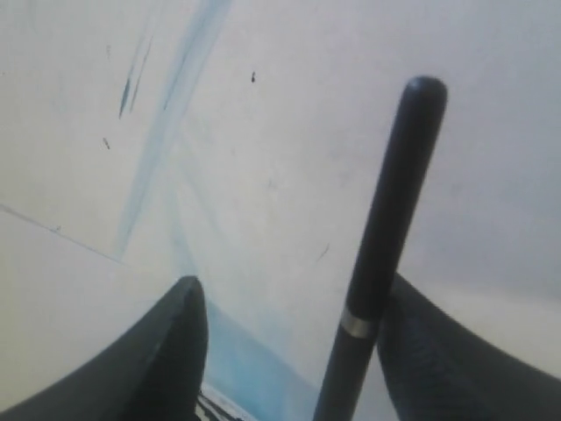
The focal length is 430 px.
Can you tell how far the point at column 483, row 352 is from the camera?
78 millimeters
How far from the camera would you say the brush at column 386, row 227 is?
91 millimeters
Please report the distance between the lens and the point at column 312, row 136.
143 millimeters
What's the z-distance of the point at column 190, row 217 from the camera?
195 millimeters
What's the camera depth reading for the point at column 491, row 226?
113 millimeters
